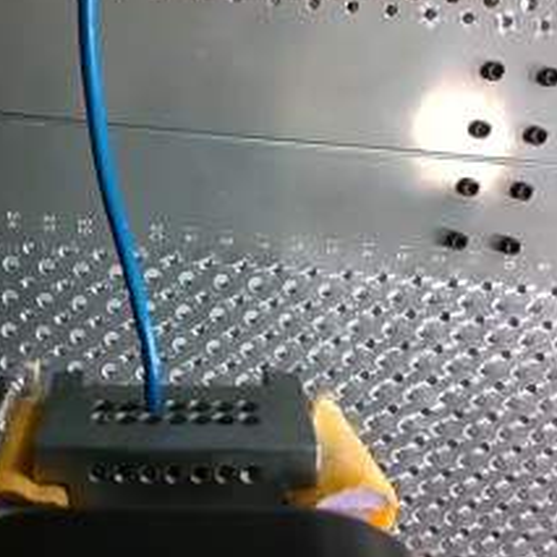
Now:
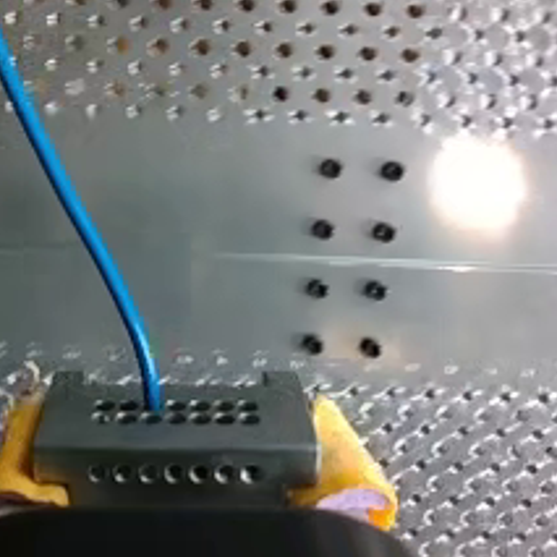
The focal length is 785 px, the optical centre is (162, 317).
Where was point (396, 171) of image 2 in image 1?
[552, 77]
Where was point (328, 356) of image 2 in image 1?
[469, 252]
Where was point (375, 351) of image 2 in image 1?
[514, 249]
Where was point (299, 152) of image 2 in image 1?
[467, 53]
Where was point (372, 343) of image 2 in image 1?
[512, 241]
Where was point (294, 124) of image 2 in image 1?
[462, 25]
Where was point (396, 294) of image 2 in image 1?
[540, 196]
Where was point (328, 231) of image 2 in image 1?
[484, 131]
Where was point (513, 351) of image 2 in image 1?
out of view
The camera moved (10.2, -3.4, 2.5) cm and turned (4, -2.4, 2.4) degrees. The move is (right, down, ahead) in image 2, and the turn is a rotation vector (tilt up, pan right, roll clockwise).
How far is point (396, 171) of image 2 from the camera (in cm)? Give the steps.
Match in image 1: (552, 77)
Lens distortion: small
With the camera's turn undone = (552, 77) rotated by (-4, 2.4, -2.4) degrees = (576, 115)
Parallax in x = 576 − 396 = 180 px
Pixels from centre = 576 − 162 = 414 px
Depth = (focal length × move right − pixels from centre × move ahead) / parallax = (785 × 10.2 − 414 × 2.5) / 180 = (8007 − 1035) / 180 = 6972 / 180 = 38.7 cm
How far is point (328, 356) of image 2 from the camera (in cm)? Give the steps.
Match in image 1: (469, 252)
Lens distortion: small
With the camera's turn undone = (469, 252) rotated by (-4, 2.4, -2.4) degrees = (504, 293)
Parallax in x = 504 − 328 = 176 px
Pixels from centre = 504 − 162 = 342 px
Depth = (focal length × move right − pixels from centre × move ahead) / parallax = (785 × 10.2 − 342 × 2.5) / 176 = (8007 − 855) / 176 = 7152 / 176 = 40.6 cm
